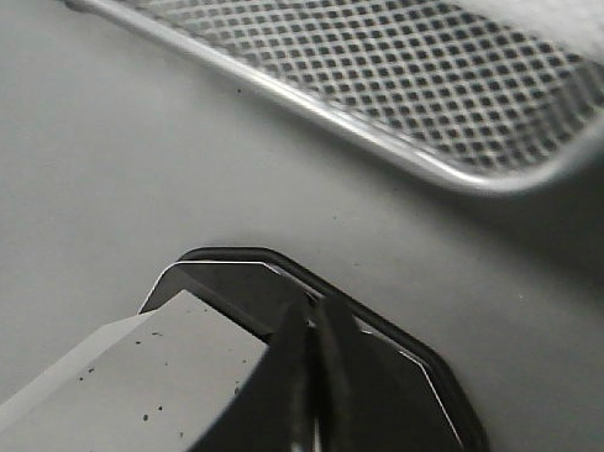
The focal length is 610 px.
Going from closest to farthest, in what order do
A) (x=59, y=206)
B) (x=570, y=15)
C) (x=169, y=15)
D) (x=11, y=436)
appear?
(x=169, y=15) → (x=570, y=15) → (x=11, y=436) → (x=59, y=206)

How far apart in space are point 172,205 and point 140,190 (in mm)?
68

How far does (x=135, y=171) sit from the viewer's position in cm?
106.7

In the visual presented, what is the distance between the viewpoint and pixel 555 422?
2.794 feet

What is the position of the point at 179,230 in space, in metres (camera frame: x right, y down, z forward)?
(-0.208, 0.007, 1.040)

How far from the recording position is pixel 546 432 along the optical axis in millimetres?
855

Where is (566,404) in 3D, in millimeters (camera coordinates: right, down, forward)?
(359, 241, 848)

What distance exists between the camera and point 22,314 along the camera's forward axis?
111.1 centimetres

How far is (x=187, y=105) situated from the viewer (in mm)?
1046

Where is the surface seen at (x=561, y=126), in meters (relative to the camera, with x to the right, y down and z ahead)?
(0.055, -0.021, 0.128)

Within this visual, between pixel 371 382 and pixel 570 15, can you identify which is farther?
pixel 570 15

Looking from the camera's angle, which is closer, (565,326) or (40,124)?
(565,326)

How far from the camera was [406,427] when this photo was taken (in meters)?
0.07

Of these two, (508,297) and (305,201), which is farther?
(305,201)

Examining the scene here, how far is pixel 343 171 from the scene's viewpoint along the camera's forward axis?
0.96 meters

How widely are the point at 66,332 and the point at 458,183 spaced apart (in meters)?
1.07

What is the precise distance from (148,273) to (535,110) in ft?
3.20

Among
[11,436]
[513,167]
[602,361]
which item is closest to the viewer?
[513,167]

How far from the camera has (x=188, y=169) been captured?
1041 millimetres

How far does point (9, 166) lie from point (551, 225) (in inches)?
37.02

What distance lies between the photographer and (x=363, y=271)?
94.9cm

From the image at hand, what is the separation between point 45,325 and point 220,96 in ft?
1.66

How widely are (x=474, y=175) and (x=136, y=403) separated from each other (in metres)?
0.55
